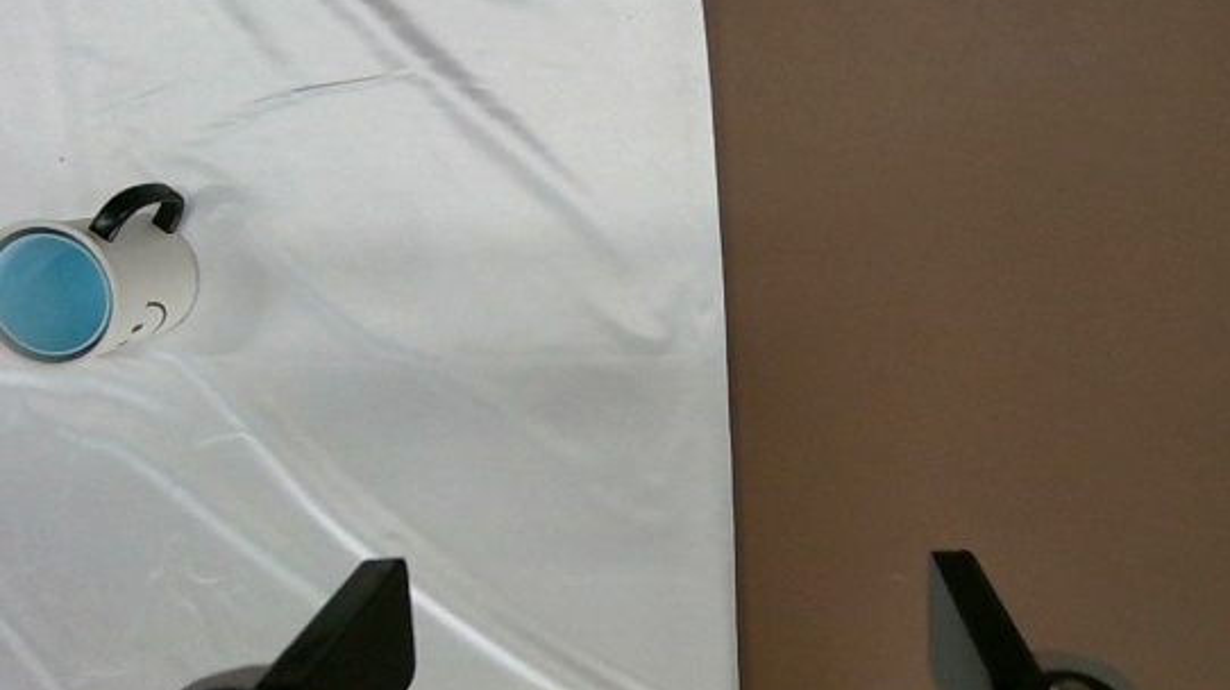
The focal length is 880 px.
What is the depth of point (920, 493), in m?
0.581
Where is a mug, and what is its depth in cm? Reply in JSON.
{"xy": [159, 287], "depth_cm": 55.1}
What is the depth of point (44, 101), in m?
0.576
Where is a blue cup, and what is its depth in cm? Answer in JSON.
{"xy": [53, 296], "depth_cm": 50.3}
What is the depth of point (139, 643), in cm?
61.5
